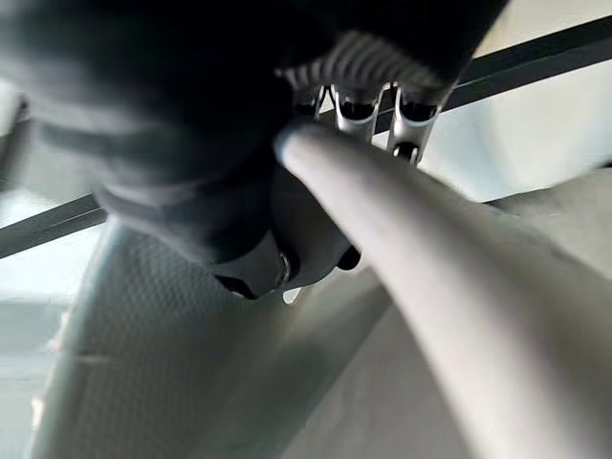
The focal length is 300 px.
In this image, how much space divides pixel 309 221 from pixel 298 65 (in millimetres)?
40

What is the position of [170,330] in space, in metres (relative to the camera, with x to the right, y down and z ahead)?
(-0.032, 0.024, 0.082)

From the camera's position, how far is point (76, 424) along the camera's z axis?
6.7 centimetres

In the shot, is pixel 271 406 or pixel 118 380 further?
pixel 271 406

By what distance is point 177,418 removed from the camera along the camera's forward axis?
0.273 ft

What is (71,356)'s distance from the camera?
0.069m

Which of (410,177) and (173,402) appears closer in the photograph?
(410,177)

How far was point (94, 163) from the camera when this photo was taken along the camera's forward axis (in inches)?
1.81

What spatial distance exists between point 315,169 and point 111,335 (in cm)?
6.2

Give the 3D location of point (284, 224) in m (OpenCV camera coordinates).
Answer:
(-0.002, -0.005, 0.077)

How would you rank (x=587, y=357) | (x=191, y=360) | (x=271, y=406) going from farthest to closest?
(x=271, y=406) → (x=191, y=360) → (x=587, y=357)

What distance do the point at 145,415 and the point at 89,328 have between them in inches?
1.04

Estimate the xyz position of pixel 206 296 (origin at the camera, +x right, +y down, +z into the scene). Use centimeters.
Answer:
(-2.5, 1.6, 8.9)

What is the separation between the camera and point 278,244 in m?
0.080

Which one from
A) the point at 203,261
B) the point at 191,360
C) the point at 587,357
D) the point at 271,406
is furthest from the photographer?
the point at 271,406

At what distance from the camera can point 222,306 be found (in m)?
0.095

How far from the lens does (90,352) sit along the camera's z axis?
0.070 metres

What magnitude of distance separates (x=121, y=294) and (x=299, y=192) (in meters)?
0.050

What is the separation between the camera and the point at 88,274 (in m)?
0.072

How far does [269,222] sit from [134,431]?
0.062 metres

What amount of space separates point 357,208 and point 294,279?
4.4cm

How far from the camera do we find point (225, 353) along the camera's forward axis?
9.8cm
